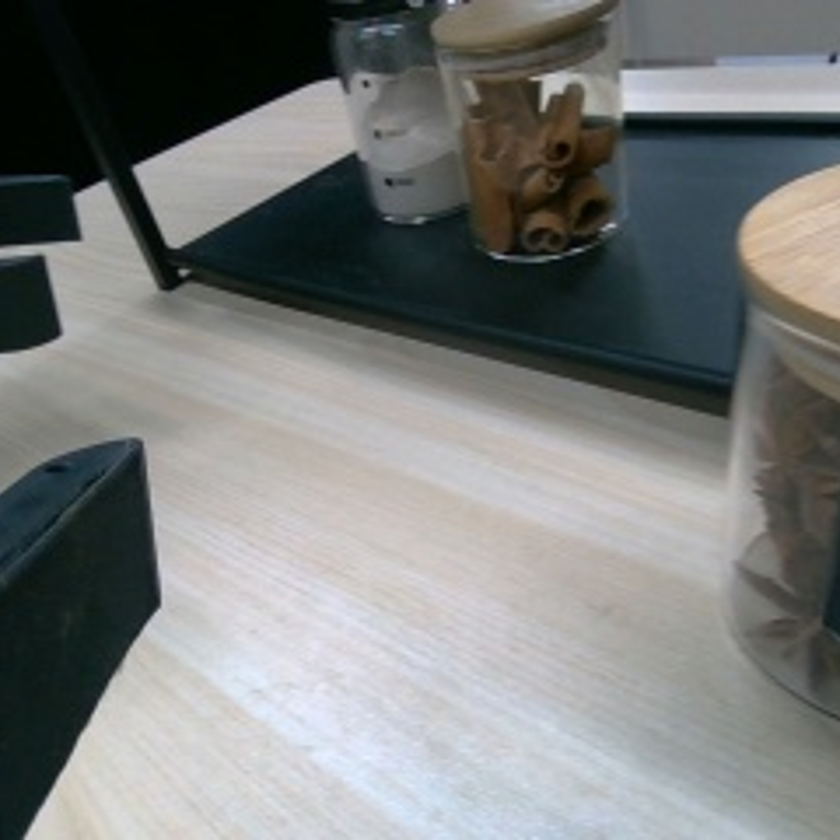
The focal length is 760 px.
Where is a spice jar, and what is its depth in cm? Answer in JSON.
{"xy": [526, 54], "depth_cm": 26.1}
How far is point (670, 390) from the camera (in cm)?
23.5
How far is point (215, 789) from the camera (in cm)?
16.2
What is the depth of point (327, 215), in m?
0.404
